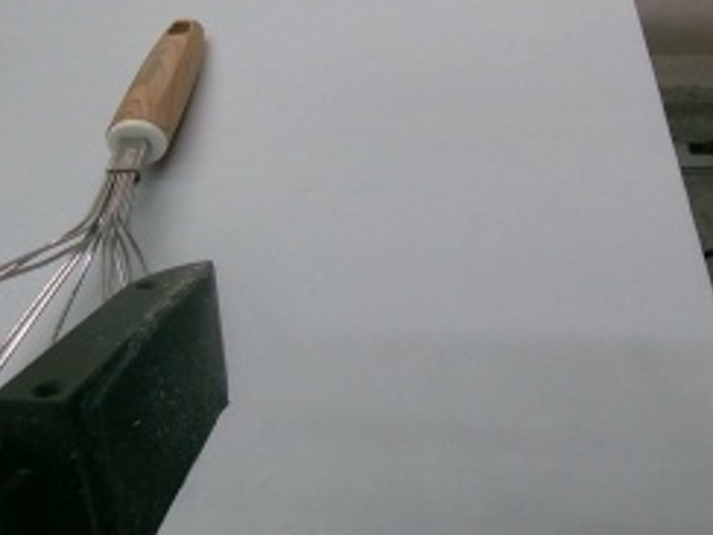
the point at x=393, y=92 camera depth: 258 millimeters.
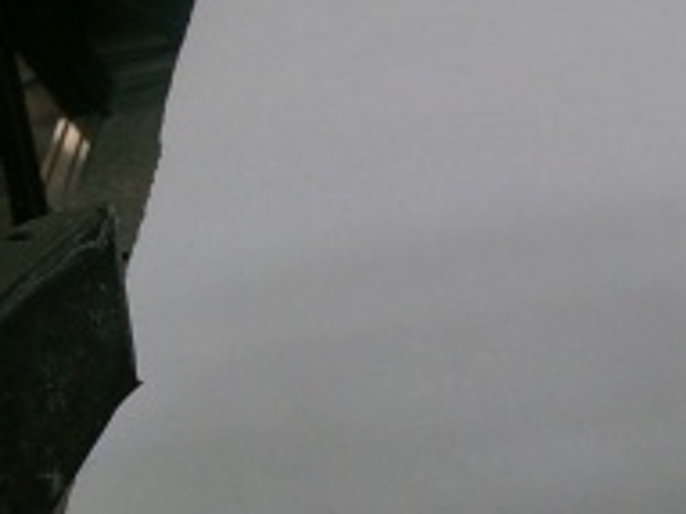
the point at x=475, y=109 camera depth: 178 millimeters.
